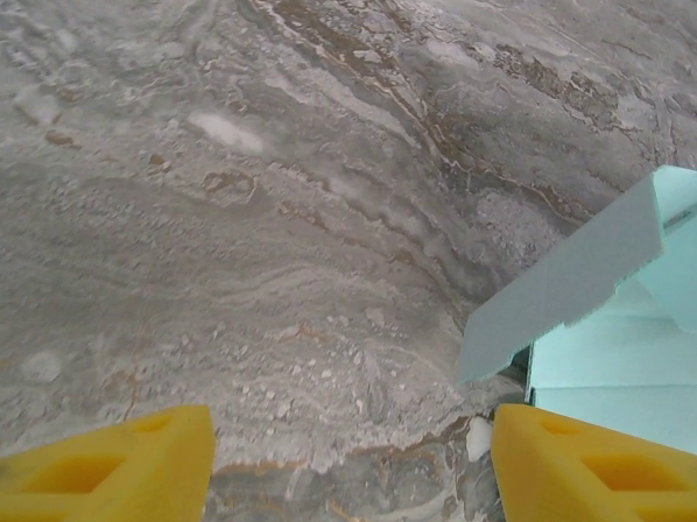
Relative to the camera, the point at column 367, row 464 sits at a depth of 18.5 cm.
Seen from the camera, of the point at column 57, row 466 and the point at column 232, row 37 the further one is the point at column 232, row 37.
The distance from the point at column 335, row 519 to the point at column 554, row 188 is 22.6 cm.
Relative to the camera, the point at column 554, row 188 sits at a depth of 28.5 cm.
The distance between the lens and the point at column 575, row 248 is 15.8 cm.
